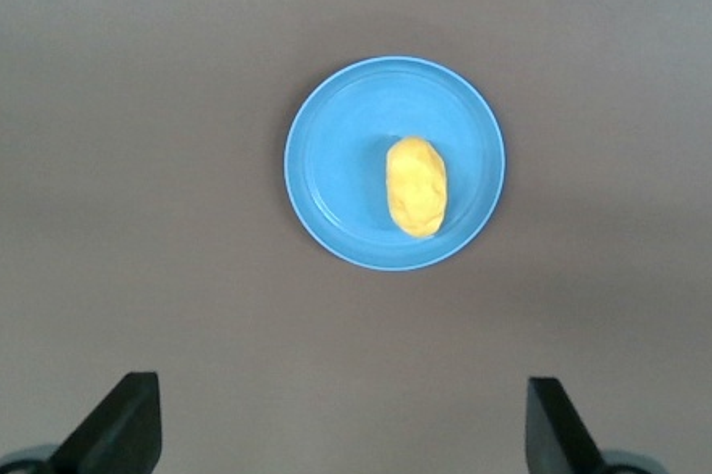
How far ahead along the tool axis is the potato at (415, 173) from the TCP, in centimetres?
36.7
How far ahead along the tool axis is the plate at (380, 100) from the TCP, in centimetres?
41.0
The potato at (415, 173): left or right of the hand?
right
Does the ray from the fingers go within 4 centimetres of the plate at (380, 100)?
No
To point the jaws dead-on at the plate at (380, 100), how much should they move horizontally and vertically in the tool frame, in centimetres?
0.6 to the right, 6.9 up
